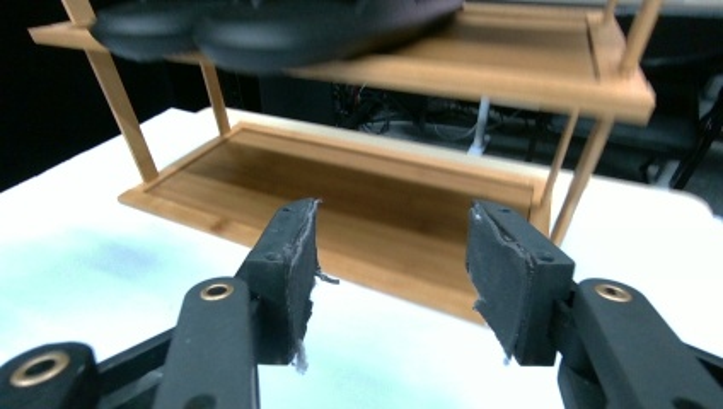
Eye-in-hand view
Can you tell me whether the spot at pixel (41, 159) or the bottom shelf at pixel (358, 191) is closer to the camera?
the bottom shelf at pixel (358, 191)
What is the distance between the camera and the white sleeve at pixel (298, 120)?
I can't find the white sleeve in this picture.
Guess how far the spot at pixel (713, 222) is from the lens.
0.38 meters
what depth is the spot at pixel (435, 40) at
0.28 meters
